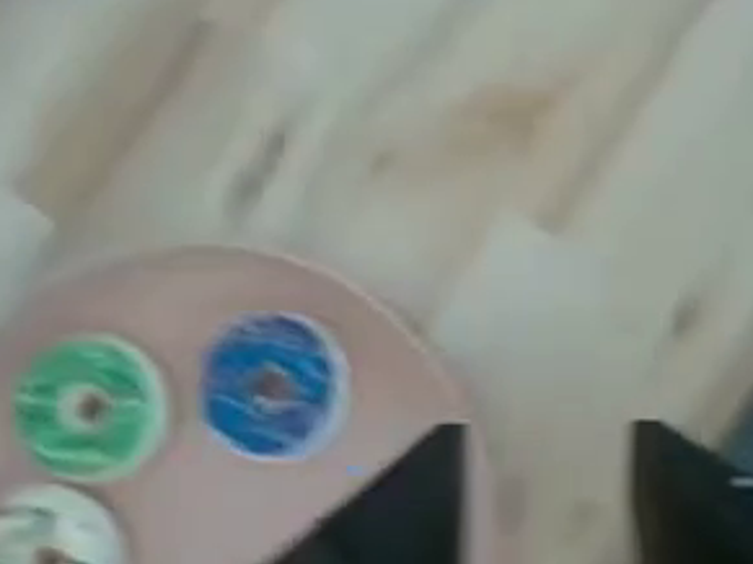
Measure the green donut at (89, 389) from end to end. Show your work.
Actual size ≈ 4.8 cm
Endpoints: (16, 407), (164, 407)
Apparent size = 164 − 16 = 148 px
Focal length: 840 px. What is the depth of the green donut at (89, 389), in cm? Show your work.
Distance from the camera = focal length × actual size / apparent size = 840 × 4.8 / 148 = 27.2 cm
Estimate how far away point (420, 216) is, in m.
0.296
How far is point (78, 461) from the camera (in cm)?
27.5
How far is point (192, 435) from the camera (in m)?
0.289
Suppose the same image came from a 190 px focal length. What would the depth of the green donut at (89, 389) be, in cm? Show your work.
Distance from the camera = focal length × actual size / apparent size = 190 × 4.8 / 148 = 6.2 cm
